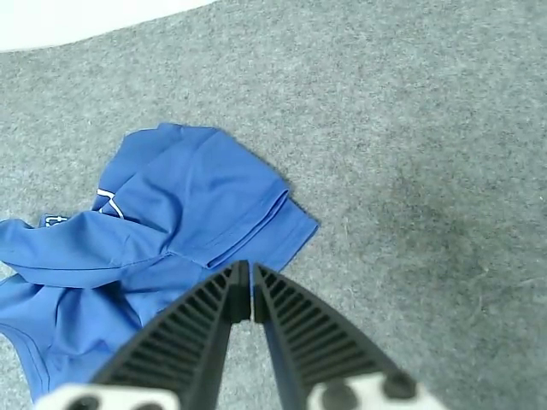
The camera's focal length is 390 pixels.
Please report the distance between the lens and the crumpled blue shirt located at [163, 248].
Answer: 34.5cm
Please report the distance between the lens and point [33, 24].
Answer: 47.3cm
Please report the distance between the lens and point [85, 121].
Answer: 44.2cm
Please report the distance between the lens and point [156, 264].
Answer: 35.1cm
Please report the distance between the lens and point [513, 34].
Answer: 35.9cm
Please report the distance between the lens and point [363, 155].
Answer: 35.3cm
